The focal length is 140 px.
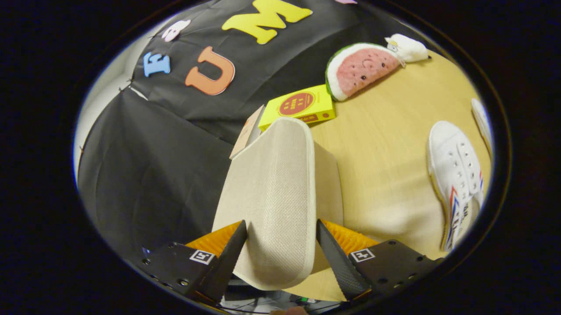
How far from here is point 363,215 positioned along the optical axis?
0.203 meters

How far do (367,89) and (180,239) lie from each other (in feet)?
4.261

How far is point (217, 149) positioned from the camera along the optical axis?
91.5 centimetres

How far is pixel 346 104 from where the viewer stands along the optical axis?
376 mm

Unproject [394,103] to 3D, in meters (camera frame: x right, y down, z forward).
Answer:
(0.274, -0.162, 0.240)

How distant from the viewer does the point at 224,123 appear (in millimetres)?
886

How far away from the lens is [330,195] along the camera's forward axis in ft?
0.699

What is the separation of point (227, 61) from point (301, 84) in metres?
0.437

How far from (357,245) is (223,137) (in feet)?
3.412

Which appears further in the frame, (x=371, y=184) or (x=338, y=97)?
(x=338, y=97)

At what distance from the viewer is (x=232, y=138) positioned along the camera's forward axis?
3.224 feet

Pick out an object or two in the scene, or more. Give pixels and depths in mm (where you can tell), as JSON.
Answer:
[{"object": "flat yellow box", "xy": [300, 107], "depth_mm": 428}, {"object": "small white plush toy", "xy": [407, 48]}, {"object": "watermelon-slice plush", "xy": [361, 70], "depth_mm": 268}, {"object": "wooden table", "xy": [381, 144], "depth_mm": 241}, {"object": "white canvas shoe", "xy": [456, 175]}]

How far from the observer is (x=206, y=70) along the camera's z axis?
21.91 inches

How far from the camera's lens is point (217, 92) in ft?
2.260

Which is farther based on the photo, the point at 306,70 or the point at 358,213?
the point at 306,70

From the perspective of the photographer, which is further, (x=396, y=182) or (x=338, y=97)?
(x=338, y=97)

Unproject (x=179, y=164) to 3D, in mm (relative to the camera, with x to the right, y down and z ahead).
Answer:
(-687, 35, 730)

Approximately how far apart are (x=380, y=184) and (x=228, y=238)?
0.248 m
